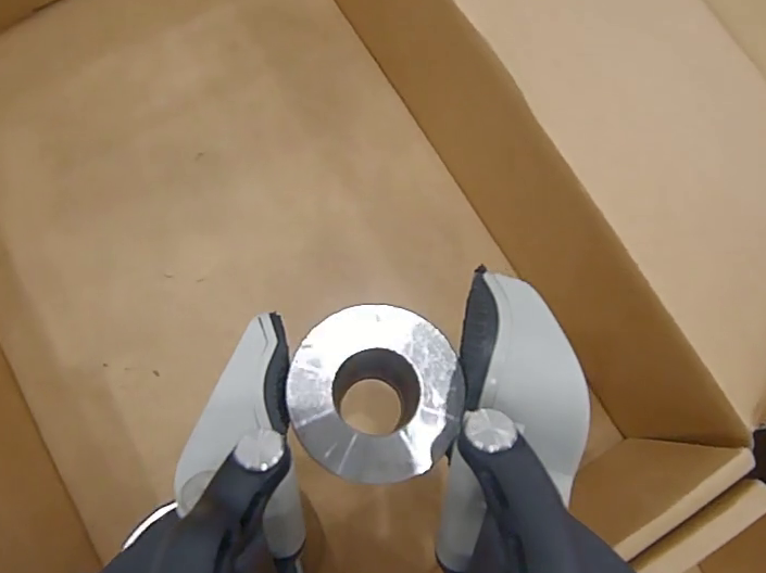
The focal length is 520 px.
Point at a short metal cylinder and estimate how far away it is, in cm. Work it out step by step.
Location: (340, 343)
Edge pixels: (375, 305), (375, 483)
Size in the image = 483 - 305 = 178 px
Physical size: about 3.8 cm
Distance = focal length * physical size / size in the image = 520 * 3.8 / 178 = 11.1 cm
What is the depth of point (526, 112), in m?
0.168
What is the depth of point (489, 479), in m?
0.084
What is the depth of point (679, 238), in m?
0.168
